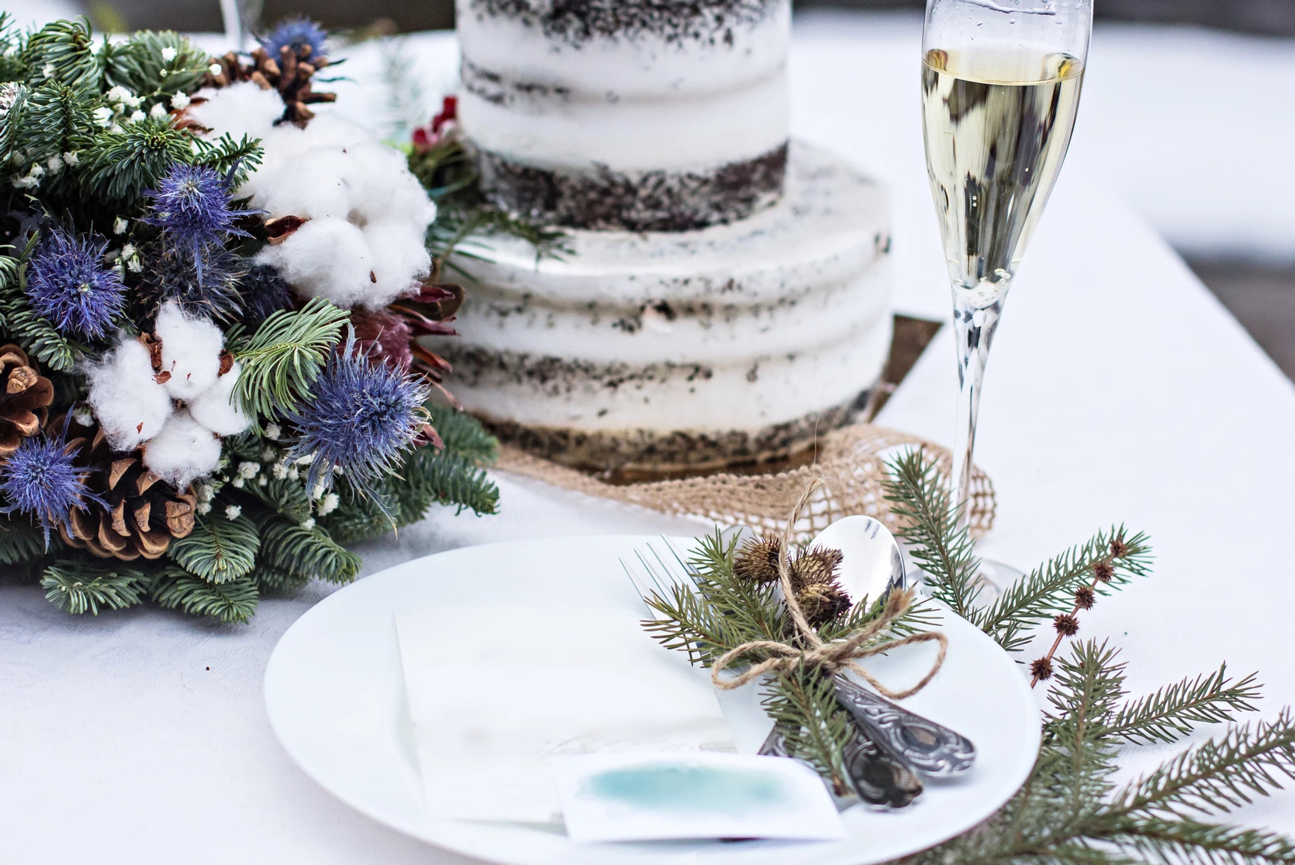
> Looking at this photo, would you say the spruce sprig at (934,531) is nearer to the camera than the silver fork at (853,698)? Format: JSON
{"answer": false}
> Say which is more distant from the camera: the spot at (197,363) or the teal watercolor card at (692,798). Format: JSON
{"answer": "spot at (197,363)"}
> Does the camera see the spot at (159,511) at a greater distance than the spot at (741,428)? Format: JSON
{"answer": false}
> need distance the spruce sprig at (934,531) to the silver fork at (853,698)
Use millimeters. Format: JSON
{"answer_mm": 123}
